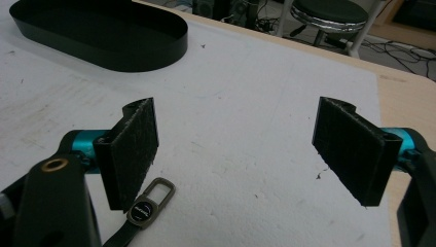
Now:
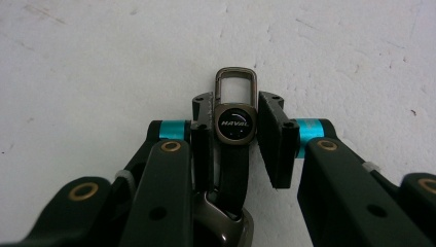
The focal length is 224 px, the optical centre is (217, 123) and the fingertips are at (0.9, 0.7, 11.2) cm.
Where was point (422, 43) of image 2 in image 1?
[265, 154]
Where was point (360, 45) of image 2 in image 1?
[229, 156]
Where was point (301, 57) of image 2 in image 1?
[191, 164]
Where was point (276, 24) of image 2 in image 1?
[178, 145]
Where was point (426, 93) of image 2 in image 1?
[265, 183]
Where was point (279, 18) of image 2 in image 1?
[181, 141]
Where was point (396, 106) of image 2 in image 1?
[246, 192]
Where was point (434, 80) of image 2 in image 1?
[271, 176]
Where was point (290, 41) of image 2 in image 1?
[186, 155]
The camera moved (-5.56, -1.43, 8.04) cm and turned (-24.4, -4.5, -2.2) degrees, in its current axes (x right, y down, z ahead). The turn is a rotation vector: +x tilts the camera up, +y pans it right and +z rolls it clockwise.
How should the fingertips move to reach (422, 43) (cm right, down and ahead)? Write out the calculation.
In image 1: (265, 154)
Lens distortion: small
Without the rotation = (265, 154) rotated by (24.4, 4.5, 2.2) degrees = (286, 59)
Shift in x = 286 - 422 = -136 px
Pixels from centre = 286 - 217 = 69 px
Depth = (focal length · move right - pixels from centre · move ahead) / shift = (224 · (-5.56) - 69 · 8.04) / (-136) = (-1245.44 - 554.76) / (-136) = -1800.2 / (-136) = 13.2 cm
Right of the camera = (x - centre x) · depth / focal length = (422 - 217) · 13.2 / 224 = 12.1 cm
Down from the camera = (y - centre y) · depth / focal length = (43 - 123) · 13.2 / 224 = -4.7 cm
Offset = (right, down, depth) - fingertips = (12.1, -4.7, 13.2) - (0.9, 0.7, 11.2) = (11.2, -5.4, 2.0) cm
If I closed now, would that point be between the fingertips? no
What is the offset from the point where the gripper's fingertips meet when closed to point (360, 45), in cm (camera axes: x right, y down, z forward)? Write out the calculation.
In image 1: (229, 156)
Lens distortion: small
Without the rotation = (229, 156) rotated by (24.4, 4.5, 2.2) degrees = (248, 59)
Shift in x = 248 - 360 = -112 px
Pixels from centre = 248 - 217 = 31 px
Depth = (focal length · move right - pixels from centre · move ahead) / shift = (224 · (-5.56) - 31 · 8.04) / (-112) = (-1245.44 - 249.24) / (-112) = -1494.68 / (-112) = 13.3 cm
Right of the camera = (x - centre x) · depth / focal length = (360 - 217) · 13.3 / 224 = 8.5 cm
Down from the camera = (y - centre y) · depth / focal length = (45 - 123) · 13.3 / 224 = -4.6 cm
Offset = (right, down, depth) - fingertips = (8.5, -4.6, 13.3) - (0.9, 0.7, 11.2) = (7.6, -5.3, 2.1) cm
If I closed now, would that point be between the fingertips? no
